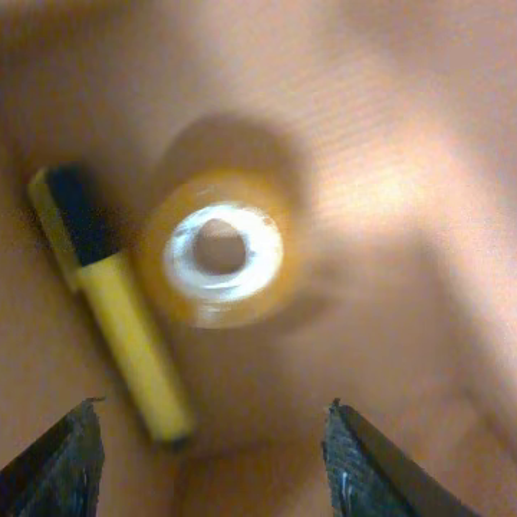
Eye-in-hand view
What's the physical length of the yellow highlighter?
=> 12.1 cm
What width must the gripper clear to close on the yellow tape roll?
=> 5.7 cm
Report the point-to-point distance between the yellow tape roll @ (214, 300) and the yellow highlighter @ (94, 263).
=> 4.5 cm
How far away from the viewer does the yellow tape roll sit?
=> 17.0 cm
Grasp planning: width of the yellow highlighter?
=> 2.0 cm
